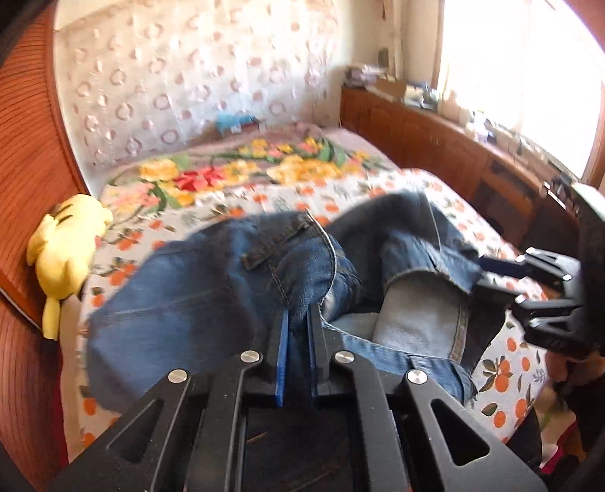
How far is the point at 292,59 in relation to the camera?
56.95 inches

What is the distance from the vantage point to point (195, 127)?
5.083 feet

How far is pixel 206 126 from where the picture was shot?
158.3 centimetres

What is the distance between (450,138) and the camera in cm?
108.8

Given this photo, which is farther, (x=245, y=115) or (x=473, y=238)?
(x=245, y=115)

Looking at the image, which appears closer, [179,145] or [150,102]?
[150,102]

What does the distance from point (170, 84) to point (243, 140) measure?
89.4 cm

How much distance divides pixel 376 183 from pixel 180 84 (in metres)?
1.718

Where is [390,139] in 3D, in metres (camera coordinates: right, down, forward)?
(0.650, -0.784, 1.526)

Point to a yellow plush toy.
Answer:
(67,242)

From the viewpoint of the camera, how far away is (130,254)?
0.854 ft

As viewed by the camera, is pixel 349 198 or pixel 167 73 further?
pixel 167 73

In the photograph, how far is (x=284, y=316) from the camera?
101mm

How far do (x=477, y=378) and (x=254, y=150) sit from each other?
1.161 meters

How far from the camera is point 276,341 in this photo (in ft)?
0.275

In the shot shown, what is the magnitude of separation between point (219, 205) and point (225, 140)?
1018 mm

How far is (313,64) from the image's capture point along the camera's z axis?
5.000 ft

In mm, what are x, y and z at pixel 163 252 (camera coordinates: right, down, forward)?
(-117, 4, 175)
